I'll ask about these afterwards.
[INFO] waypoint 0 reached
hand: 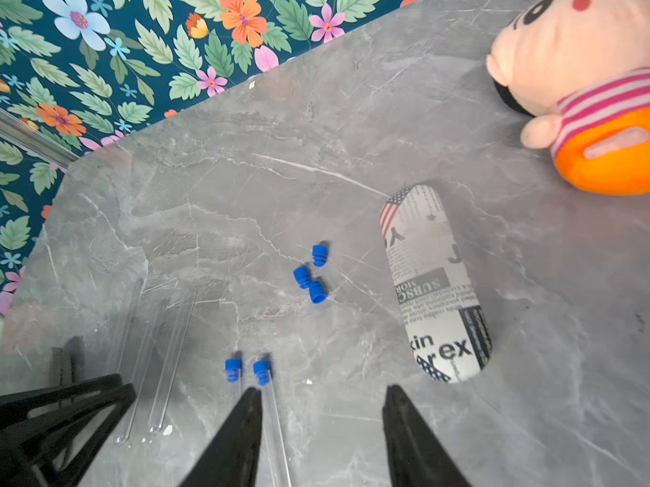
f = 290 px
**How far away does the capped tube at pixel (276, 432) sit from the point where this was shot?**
27.0 centimeters

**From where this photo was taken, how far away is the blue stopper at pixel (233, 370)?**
29.7 centimeters

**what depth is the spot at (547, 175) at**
26.5 centimeters

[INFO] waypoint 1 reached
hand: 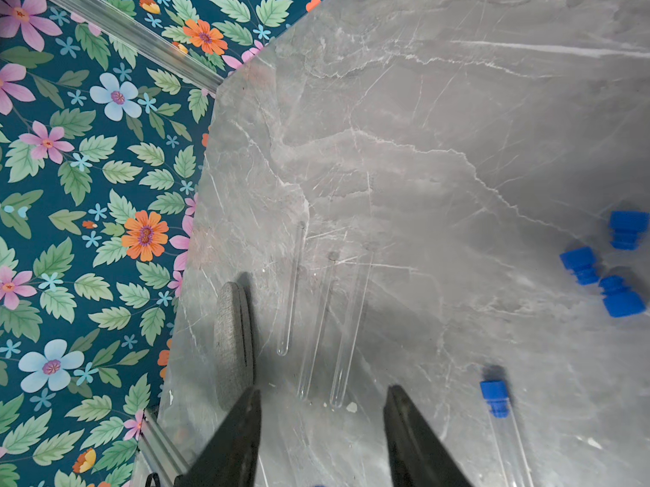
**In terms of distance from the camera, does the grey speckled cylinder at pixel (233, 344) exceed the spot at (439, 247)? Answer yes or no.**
yes

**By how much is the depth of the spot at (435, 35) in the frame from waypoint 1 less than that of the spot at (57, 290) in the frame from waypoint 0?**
20.6 centimeters

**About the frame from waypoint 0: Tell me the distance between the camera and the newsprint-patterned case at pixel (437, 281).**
22.8 centimeters

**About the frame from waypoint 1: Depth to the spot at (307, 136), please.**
40.9 centimeters

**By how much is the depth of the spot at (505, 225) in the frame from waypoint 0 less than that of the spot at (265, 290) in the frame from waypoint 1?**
15.2 centimeters

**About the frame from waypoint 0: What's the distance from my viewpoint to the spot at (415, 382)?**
24.3 centimeters

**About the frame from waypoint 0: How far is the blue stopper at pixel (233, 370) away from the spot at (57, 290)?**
44.2 centimeters

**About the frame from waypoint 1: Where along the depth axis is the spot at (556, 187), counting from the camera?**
20.8 centimeters

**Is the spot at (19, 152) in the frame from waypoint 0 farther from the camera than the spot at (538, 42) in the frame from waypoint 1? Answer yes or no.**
yes

